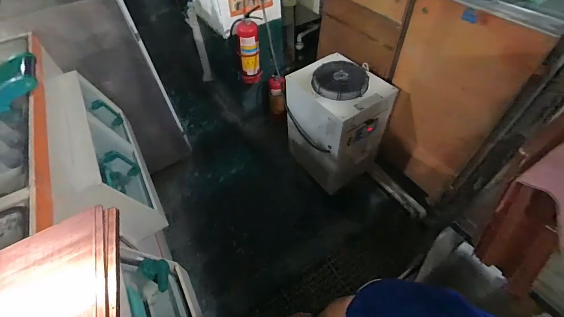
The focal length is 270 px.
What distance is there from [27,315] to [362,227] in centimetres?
160.4

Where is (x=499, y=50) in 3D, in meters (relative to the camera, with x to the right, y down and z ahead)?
(0.834, -0.412, 1.038)

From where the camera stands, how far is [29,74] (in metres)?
0.79

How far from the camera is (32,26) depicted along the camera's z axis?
111.5 centimetres

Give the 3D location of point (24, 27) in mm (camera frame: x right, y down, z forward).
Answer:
(-1052, -535, 1093)

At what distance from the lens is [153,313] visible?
0.86 metres

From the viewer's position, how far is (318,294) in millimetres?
1464

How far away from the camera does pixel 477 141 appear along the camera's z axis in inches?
52.08

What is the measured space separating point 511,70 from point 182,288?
1403 mm

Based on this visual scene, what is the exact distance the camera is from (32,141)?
2.250 ft

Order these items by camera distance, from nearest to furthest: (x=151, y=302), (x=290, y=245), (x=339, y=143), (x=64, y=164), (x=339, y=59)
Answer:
(x=64, y=164)
(x=151, y=302)
(x=339, y=143)
(x=339, y=59)
(x=290, y=245)

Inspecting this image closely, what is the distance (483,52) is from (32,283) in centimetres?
150.3

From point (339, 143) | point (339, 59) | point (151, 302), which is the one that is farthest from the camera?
point (339, 59)

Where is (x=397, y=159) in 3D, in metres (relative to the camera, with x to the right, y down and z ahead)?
(0.748, 0.006, 1.754)

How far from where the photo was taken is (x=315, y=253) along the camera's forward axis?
1.67m

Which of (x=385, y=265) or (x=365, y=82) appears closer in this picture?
(x=365, y=82)

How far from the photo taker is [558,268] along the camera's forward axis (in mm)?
763

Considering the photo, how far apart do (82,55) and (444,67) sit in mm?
1726

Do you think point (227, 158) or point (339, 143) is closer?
point (339, 143)

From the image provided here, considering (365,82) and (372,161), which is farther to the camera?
(372,161)

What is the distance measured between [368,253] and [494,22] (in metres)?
1.27

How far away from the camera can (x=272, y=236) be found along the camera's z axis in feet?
5.79

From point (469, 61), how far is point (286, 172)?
136.0cm
